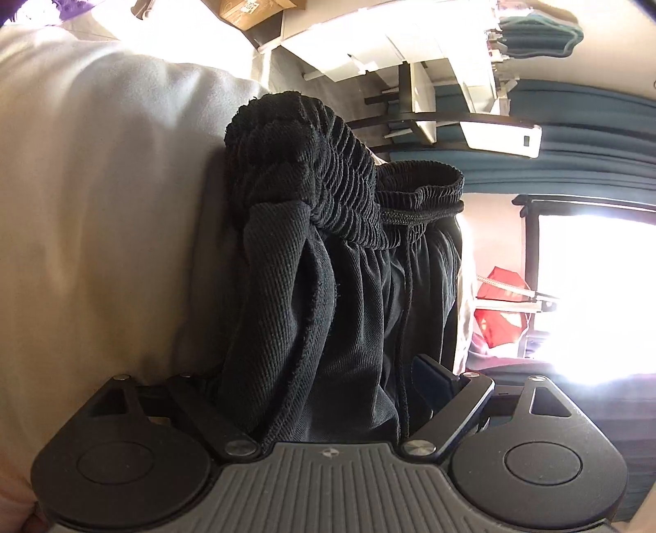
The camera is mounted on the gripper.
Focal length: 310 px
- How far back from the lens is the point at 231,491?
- Roughly 1.8 inches.
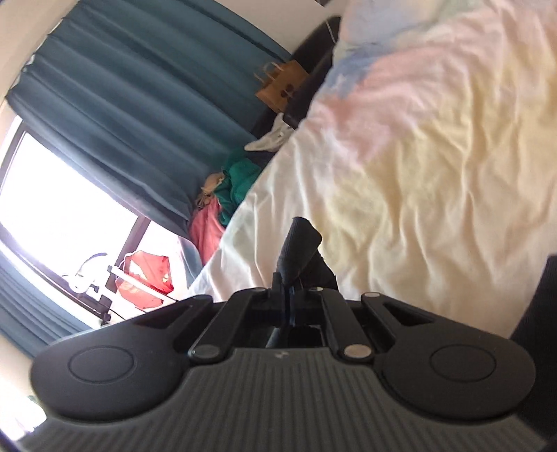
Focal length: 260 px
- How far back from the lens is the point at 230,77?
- Roughly 59.5 inches.
